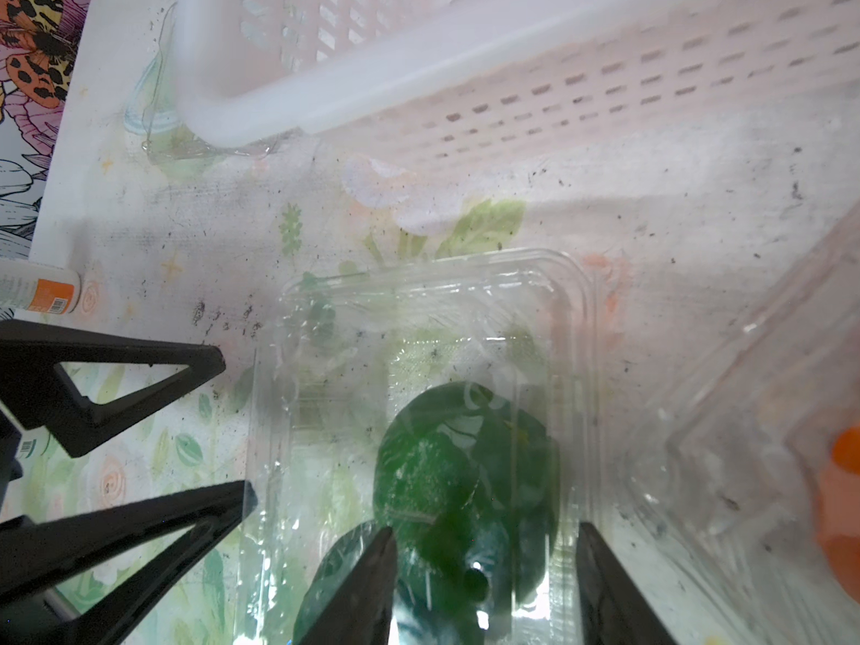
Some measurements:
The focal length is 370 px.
> Work out how far the gripper fingertips are from the container at pixel (443,81). (Unit: cm)
10.8 cm.
